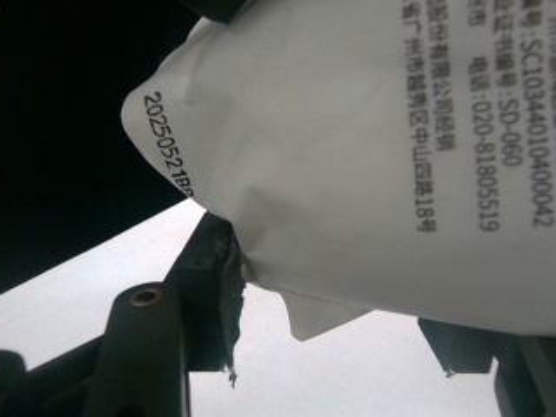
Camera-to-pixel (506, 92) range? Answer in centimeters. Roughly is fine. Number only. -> 5
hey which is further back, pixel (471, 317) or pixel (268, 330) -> pixel (268, 330)
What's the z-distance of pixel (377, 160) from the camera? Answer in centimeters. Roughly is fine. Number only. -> 6
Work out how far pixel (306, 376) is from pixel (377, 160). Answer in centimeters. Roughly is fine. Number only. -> 18
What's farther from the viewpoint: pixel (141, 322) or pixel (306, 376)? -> pixel (306, 376)
